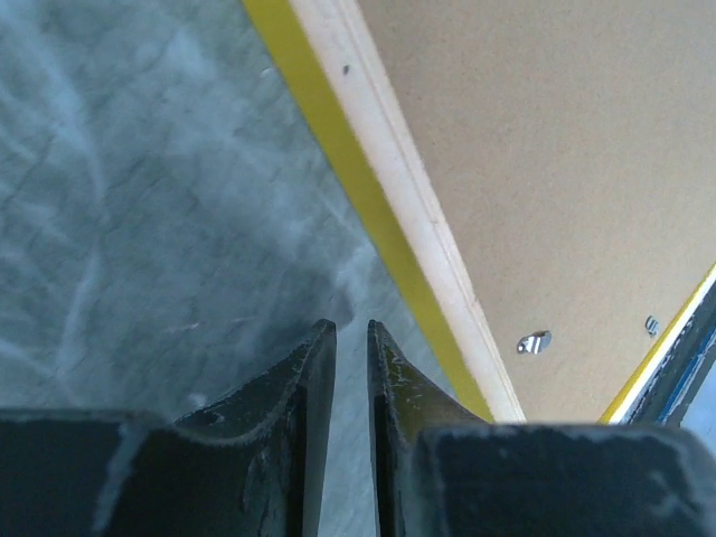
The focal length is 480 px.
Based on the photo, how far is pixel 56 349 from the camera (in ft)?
0.352

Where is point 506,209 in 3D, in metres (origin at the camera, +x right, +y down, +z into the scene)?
(0.054, -0.021, 0.173)

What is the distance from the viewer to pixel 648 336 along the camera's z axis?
29.0 cm

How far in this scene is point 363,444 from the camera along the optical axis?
180 mm

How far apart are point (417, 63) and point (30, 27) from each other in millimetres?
88

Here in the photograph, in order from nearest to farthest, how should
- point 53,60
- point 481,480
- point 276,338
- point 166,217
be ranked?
point 481,480 < point 53,60 < point 166,217 < point 276,338

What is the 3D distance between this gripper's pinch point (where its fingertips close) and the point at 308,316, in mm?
13

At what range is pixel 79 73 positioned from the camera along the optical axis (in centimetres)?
9.5

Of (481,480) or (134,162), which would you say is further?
(134,162)

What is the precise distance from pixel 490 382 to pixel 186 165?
0.447ft

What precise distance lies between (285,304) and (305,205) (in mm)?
29

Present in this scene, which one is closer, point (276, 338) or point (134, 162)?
point (134, 162)

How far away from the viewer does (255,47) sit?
114 millimetres

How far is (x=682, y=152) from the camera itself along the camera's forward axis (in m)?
0.253

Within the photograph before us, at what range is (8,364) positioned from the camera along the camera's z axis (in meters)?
0.102

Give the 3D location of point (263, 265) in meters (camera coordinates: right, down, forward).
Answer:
(-0.026, -0.001, 0.133)

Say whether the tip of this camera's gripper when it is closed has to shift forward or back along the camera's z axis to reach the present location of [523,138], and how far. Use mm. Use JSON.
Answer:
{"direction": "forward", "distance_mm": 19}

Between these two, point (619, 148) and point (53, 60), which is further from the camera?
point (619, 148)

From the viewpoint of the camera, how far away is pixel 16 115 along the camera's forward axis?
0.092m

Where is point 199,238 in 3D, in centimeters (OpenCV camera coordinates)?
(-3.9, -0.7, 12.0)

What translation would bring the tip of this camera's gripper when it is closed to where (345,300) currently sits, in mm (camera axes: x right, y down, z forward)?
(-1, -8, 5)

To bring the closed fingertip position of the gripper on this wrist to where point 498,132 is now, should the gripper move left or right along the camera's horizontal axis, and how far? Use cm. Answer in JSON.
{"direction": "right", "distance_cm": 4.9}

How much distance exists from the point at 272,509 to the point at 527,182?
0.493ft

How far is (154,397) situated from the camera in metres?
0.124

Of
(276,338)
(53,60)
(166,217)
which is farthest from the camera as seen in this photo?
(276,338)

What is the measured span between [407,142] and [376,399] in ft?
0.228

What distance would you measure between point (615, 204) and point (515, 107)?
0.307ft
